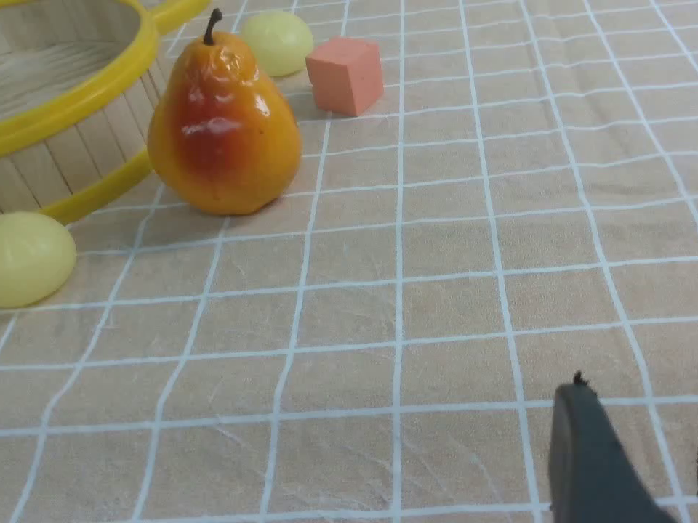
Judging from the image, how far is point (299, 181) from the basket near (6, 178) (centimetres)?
15.6 centimetres.

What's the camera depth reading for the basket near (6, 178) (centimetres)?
36.6 centimetres.

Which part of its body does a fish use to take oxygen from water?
A fish uses its gills to take oxygen from water.

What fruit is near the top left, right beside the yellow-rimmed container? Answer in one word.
Pear

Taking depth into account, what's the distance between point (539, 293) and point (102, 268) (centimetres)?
23.1 centimetres.

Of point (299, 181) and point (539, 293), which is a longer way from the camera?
Point (299, 181).

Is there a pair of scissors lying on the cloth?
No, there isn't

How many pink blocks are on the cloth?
Just one

